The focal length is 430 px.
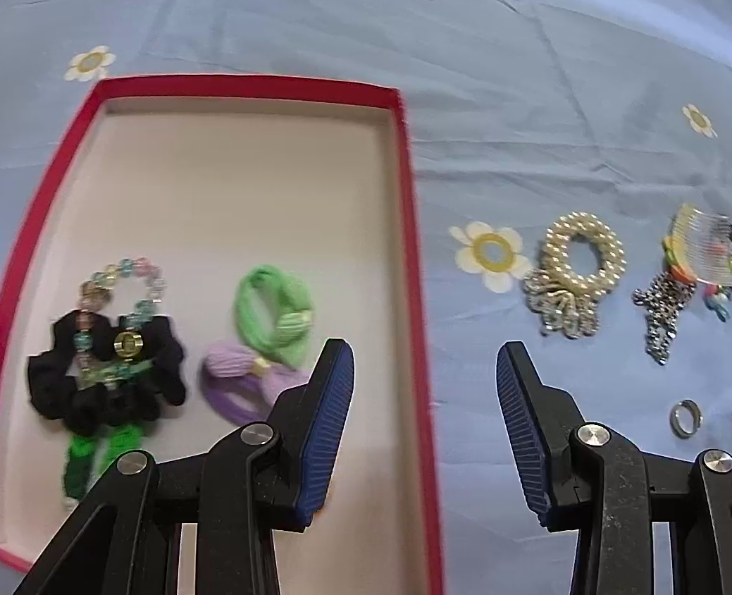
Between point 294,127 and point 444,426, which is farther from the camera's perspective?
point 294,127

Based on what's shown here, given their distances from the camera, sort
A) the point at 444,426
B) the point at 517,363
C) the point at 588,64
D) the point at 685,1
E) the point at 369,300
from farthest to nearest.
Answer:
the point at 685,1 > the point at 588,64 > the point at 369,300 > the point at 444,426 > the point at 517,363

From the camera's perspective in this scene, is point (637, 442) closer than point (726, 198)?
Yes

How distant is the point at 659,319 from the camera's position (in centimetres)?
23.3

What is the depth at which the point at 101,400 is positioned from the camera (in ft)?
0.510

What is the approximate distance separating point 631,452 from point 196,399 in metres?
0.175

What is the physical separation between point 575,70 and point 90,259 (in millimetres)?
412

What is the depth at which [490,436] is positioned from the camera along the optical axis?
0.196 metres

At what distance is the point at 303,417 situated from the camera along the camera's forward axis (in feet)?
0.294

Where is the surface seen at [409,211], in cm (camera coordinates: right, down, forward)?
(2.2, -4.3, 21.7)

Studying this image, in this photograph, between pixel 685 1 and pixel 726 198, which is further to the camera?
pixel 685 1

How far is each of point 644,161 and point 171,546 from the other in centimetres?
38.4

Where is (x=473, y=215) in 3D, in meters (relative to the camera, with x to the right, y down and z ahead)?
(0.064, -0.049, 0.250)

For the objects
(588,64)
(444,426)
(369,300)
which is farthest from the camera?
(588,64)

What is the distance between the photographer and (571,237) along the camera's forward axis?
25.0 cm

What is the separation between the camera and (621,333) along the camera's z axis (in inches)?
8.97

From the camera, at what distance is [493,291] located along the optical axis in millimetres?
230

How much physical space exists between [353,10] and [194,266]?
0.265m

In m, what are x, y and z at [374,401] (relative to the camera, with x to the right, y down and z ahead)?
(0.003, 0.048, 0.197)

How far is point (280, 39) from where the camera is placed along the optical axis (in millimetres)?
294

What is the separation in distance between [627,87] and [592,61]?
44mm

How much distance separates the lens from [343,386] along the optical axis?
11.3 centimetres

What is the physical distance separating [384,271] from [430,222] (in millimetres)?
44
